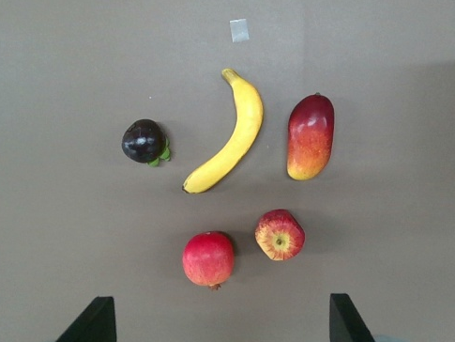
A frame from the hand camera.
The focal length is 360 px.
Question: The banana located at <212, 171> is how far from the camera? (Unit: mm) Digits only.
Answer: 523

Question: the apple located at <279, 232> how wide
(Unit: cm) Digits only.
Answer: 6.2

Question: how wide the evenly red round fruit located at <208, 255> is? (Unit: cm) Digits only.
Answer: 7.6

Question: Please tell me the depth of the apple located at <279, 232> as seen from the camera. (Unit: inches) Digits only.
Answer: 20.0

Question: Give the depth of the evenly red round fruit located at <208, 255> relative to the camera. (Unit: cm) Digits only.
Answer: 52.0

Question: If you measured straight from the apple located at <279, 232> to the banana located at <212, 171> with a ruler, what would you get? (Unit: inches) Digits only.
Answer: 5.0

